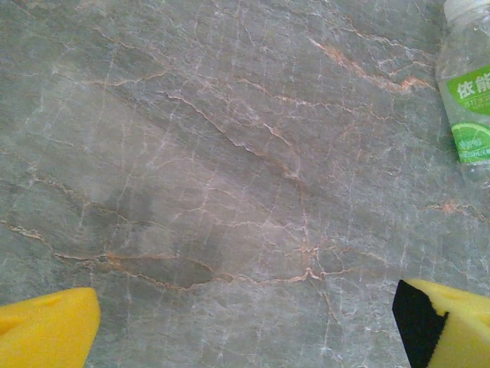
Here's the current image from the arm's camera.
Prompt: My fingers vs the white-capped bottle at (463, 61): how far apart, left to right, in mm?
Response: Right 176 millimeters.

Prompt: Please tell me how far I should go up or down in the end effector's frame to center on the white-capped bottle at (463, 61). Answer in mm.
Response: Up 56 millimeters.

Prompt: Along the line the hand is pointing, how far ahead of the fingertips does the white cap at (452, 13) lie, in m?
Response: 0.220 meters.

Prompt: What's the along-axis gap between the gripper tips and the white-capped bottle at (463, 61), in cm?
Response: 19.5 centimeters.

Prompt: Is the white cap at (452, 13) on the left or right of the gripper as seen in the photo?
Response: Right.

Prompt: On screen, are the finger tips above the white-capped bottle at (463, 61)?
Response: No.

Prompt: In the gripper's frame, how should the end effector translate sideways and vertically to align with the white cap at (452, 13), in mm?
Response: Right 171 millimeters / up 92 millimeters.

